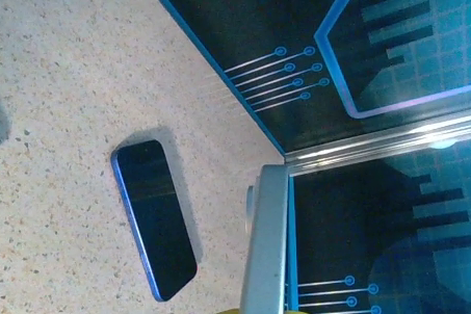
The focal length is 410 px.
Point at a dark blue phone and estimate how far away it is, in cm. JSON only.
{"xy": [156, 218], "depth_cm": 38.2}
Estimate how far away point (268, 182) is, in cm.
9.9
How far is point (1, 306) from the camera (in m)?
0.24
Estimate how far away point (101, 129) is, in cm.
34.9
